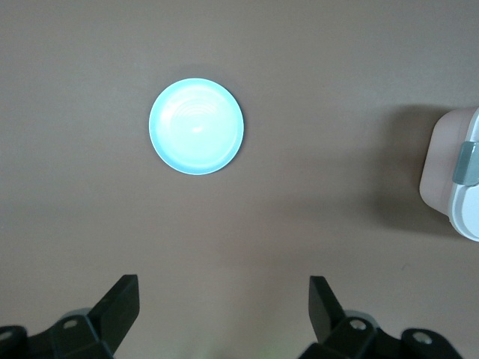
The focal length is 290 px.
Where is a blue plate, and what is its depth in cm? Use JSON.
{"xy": [197, 125], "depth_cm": 57.3}
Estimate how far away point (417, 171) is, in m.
0.586
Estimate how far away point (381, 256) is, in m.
0.622
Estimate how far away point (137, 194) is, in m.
0.611
